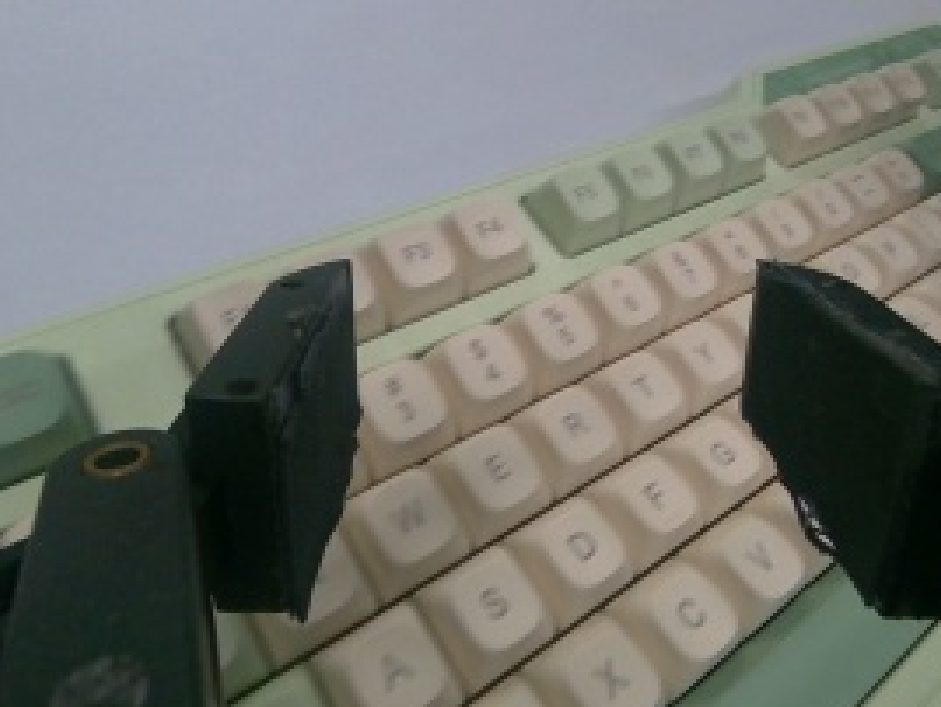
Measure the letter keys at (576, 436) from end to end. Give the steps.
Actual size: about 1.6 cm
Endpoints: (556, 397), (597, 475)
Apparent size = sqrt((597 - 556)^2 + (475 - 397)^2) = 88 px
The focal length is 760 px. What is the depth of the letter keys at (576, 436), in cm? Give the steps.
Depth = focal length * actual size / apparent size = 760 * 1.6 / 88 = 13.8 cm
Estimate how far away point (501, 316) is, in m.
0.162
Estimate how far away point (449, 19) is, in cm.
28.4
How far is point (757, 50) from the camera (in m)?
0.322
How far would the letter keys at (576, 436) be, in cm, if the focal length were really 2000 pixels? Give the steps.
Depth = focal length * actual size / apparent size = 2000 * 1.6 / 88 = 36.4 cm
